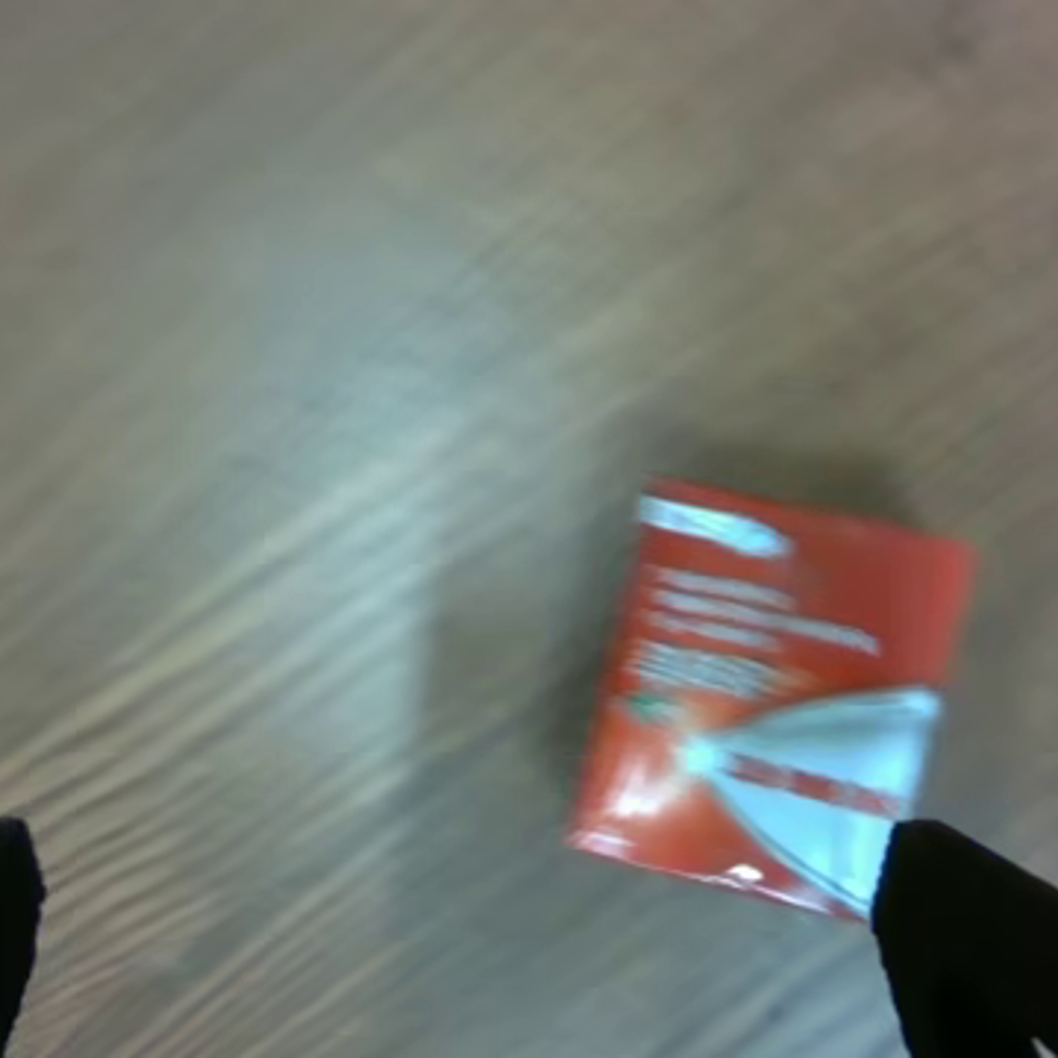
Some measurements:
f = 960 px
* **the red box at (768, 709) est. width:** 2.7 inches
* **the red box at (768, 709) camera depth:** 8.2 inches
